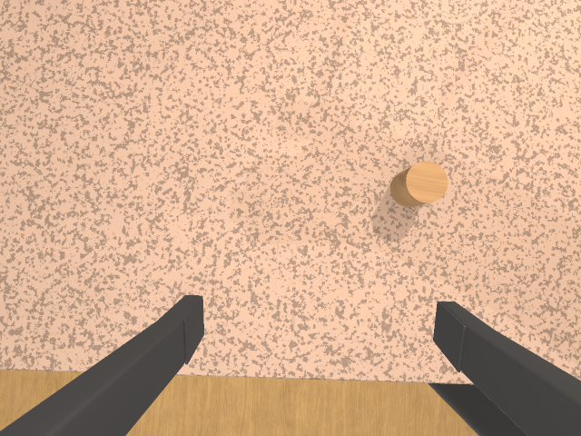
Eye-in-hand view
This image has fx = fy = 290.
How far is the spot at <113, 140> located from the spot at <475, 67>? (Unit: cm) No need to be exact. around 35 centimetres
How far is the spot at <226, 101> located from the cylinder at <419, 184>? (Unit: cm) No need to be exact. around 19 centimetres
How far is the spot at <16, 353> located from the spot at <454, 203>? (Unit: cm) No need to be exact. around 41 centimetres
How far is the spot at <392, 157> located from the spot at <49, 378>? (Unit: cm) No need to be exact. around 152 centimetres
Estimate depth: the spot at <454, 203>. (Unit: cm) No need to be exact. around 27 centimetres
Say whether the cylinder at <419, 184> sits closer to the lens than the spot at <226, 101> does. yes
